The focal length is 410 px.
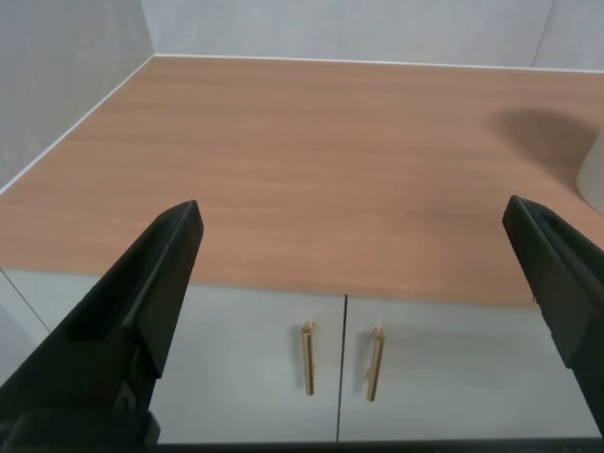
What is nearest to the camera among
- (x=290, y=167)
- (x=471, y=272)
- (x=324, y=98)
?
(x=471, y=272)

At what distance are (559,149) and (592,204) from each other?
0.123m

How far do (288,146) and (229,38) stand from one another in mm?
387

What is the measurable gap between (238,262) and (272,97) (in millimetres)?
366

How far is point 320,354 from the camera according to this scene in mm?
491

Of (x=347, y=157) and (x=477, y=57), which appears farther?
(x=477, y=57)

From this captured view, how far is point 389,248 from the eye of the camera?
411 millimetres

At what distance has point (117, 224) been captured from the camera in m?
0.458

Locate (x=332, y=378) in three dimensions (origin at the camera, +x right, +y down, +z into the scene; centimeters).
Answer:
(4.1, 20.1, 54.3)

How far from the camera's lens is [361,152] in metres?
0.544

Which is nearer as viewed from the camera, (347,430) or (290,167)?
(290,167)

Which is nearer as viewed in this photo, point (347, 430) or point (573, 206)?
point (573, 206)

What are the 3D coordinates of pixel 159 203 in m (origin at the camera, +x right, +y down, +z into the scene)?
(-0.163, -0.027, 0.481)

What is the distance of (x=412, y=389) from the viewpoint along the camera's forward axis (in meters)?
0.546

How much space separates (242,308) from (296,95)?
404 millimetres

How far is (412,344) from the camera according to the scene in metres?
0.449

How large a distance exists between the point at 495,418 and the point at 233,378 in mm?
392

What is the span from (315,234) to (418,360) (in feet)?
0.664

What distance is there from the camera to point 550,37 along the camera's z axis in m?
0.735

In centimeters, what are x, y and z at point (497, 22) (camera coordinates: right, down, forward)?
(35.7, -37.4, 73.2)

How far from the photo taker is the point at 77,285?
0.432 m

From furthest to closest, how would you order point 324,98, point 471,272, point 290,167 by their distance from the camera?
point 324,98 > point 290,167 > point 471,272

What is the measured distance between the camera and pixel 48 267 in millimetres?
420
